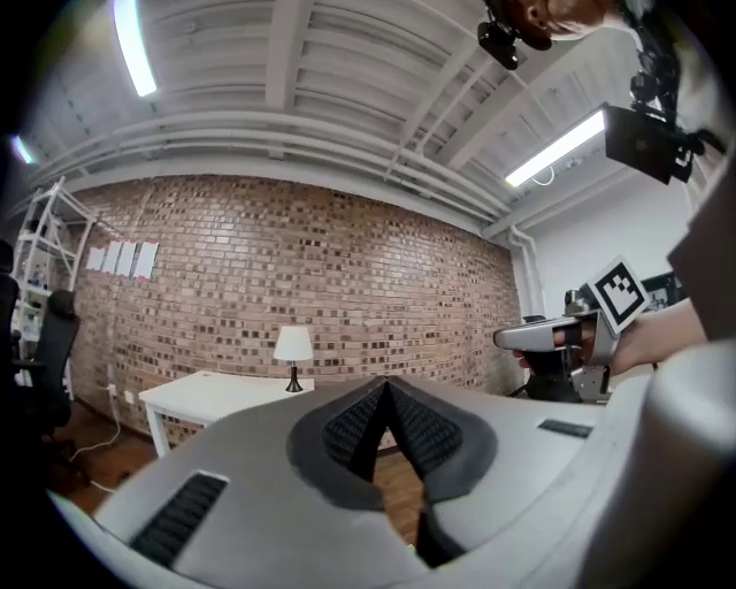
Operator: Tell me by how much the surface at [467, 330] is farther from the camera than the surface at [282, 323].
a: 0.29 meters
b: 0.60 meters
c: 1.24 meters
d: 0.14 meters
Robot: b
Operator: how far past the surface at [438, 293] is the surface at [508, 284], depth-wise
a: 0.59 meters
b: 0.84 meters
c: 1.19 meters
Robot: a
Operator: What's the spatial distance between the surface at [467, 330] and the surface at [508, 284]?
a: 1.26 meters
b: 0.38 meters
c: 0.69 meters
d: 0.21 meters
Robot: a
